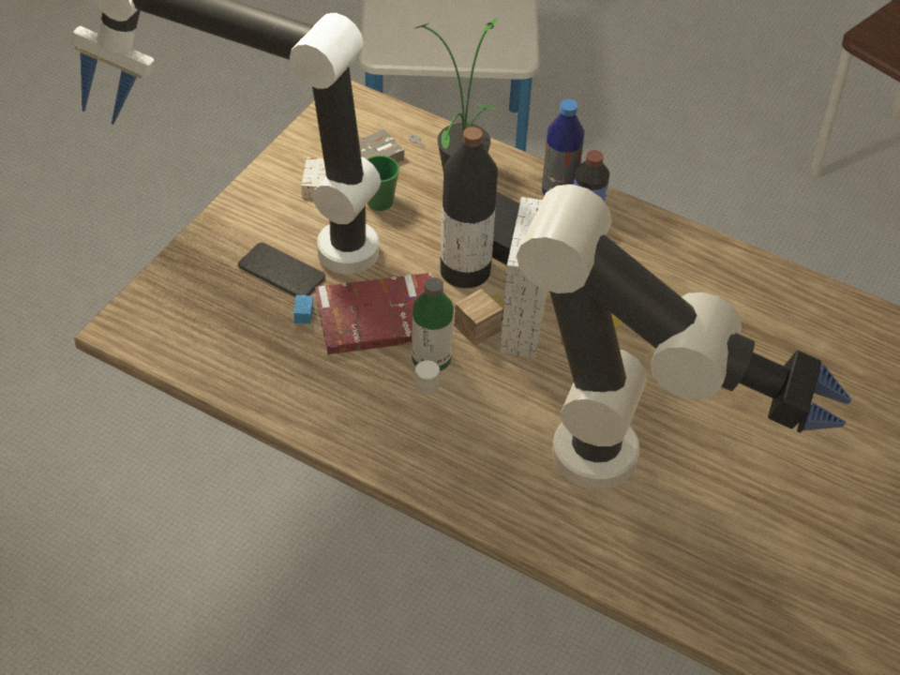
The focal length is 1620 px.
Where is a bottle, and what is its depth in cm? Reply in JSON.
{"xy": [468, 213], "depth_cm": 262.5}
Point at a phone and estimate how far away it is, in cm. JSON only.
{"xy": [281, 270], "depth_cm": 276.1}
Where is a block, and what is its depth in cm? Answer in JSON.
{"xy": [303, 309], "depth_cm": 267.9}
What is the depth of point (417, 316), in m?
2.55
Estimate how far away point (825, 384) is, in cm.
225.6
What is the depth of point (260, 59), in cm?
462.7
